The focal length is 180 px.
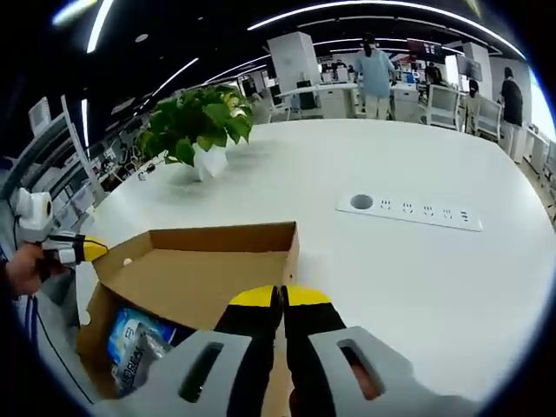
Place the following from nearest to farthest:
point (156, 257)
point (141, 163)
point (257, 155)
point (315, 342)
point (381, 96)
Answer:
1. point (315, 342)
2. point (156, 257)
3. point (257, 155)
4. point (381, 96)
5. point (141, 163)

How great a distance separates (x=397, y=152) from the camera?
40.3 cm

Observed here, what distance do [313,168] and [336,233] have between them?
208 mm

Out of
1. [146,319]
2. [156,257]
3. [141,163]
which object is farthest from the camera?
[141,163]

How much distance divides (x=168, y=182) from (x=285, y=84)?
5121 millimetres

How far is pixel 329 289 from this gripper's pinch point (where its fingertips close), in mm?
99

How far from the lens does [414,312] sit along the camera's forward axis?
0.14 meters

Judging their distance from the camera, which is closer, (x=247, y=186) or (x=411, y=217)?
(x=411, y=217)

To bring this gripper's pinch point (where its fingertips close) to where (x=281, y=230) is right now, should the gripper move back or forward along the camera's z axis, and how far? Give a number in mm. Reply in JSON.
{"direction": "forward", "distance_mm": 112}

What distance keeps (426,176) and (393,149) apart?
15.0cm

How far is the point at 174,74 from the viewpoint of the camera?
3.78m

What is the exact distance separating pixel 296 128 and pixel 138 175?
918 mm

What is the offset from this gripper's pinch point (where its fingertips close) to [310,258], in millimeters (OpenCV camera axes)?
(32, 18, 115)

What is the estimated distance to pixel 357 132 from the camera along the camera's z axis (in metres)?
0.56

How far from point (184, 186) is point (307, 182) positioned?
0.41 meters

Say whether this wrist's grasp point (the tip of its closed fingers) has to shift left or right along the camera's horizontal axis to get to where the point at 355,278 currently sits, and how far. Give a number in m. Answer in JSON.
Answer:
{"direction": "right", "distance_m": 0.084}

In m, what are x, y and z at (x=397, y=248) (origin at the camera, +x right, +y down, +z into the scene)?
(0.164, 0.060, 0.211)

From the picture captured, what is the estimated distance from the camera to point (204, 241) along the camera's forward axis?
0.888ft

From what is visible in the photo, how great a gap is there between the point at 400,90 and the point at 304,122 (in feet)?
6.89

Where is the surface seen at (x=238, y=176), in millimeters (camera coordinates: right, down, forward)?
(-112, -79, 494)

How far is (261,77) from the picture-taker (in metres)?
4.82

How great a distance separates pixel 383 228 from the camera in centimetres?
24.4

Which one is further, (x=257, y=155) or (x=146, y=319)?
(x=257, y=155)

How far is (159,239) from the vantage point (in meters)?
0.29

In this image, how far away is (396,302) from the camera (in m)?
0.16

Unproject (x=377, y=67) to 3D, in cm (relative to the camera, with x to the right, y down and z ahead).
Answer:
(118.4, -165.9, 148.7)

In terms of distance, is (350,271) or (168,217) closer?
(350,271)
